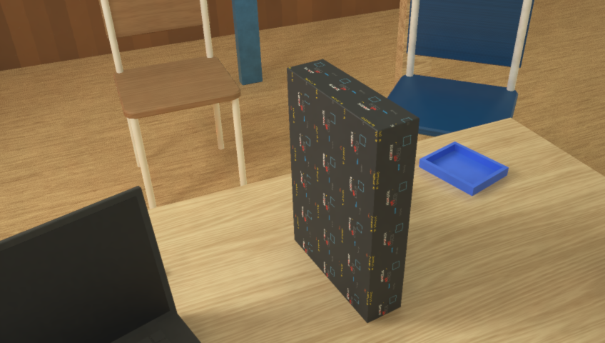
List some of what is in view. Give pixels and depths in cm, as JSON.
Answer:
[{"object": "tray", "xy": [463, 168], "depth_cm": 109.0}, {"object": "box", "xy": [352, 183], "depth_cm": 69.4}]

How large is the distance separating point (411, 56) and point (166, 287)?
1.620m

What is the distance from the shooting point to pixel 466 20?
2.004 m

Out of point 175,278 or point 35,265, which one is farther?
point 175,278

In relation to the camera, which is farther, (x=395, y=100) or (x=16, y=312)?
(x=395, y=100)

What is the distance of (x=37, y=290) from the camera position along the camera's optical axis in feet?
2.150

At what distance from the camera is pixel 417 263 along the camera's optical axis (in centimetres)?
87.5

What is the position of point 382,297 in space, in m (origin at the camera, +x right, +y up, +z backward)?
(0.110, -0.172, -0.765)

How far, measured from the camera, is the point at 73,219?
0.659 m

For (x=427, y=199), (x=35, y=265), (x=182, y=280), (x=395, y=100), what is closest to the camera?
(x=35, y=265)

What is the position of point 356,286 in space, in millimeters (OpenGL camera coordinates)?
(74, -159, -772)

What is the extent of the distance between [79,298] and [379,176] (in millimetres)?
397

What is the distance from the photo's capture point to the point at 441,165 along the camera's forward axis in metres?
1.100

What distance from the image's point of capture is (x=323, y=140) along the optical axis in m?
0.728

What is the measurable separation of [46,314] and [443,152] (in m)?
0.772

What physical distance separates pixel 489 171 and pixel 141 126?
2.162 metres

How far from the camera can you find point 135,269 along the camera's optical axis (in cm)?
72.8

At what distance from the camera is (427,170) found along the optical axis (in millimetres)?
1087
